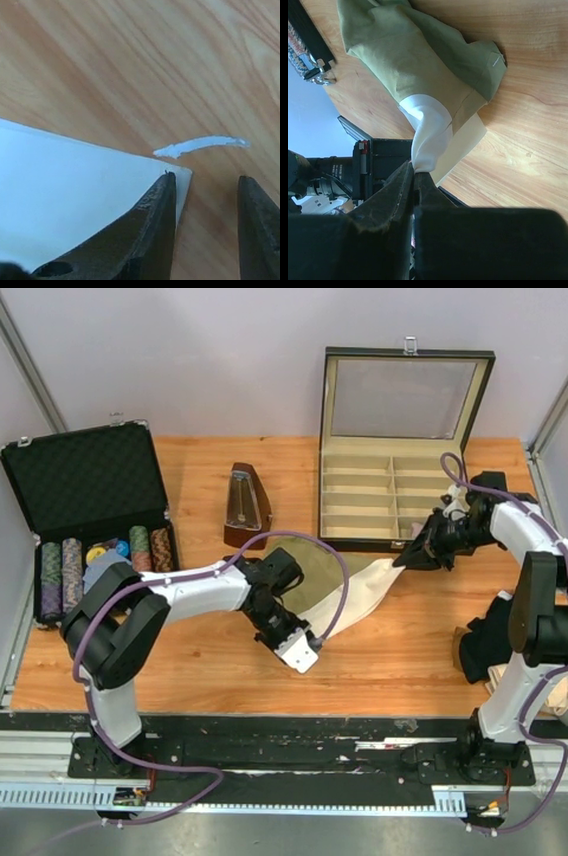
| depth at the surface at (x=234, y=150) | 148mm. |
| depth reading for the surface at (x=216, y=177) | 152mm. |
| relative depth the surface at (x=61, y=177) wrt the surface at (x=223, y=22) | 34mm. |
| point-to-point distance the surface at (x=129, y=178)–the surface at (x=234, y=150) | 40mm. |
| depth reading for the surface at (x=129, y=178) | 163mm. |
